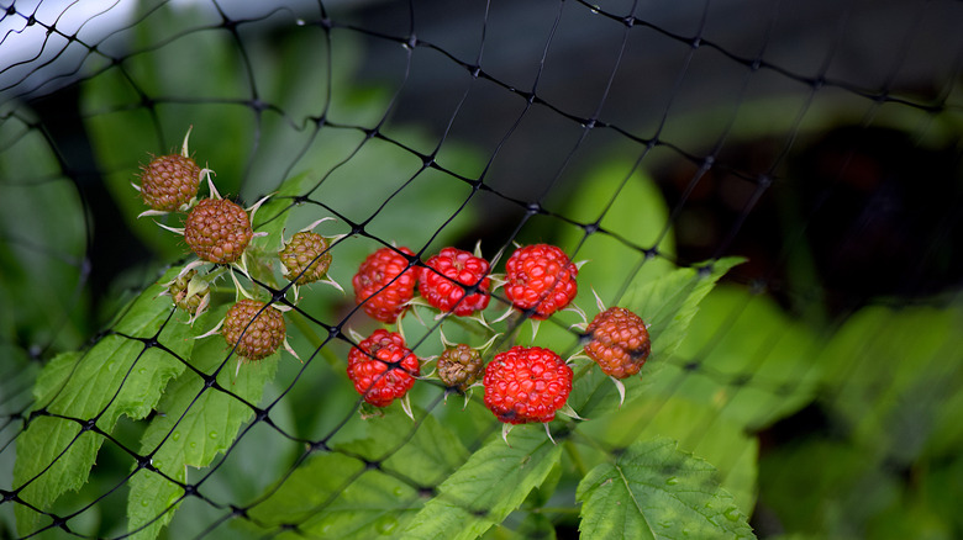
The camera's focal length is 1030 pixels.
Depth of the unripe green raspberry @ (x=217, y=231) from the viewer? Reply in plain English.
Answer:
The z-distance from the camera to the unripe green raspberry @ (x=217, y=231) is 0.167 m.
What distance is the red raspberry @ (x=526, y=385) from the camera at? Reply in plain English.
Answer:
The range from the camera to the red raspberry @ (x=526, y=385) is 0.166 m.
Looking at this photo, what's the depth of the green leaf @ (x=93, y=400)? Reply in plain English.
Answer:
The distance between the lens and the green leaf @ (x=93, y=400) is 0.181 m.
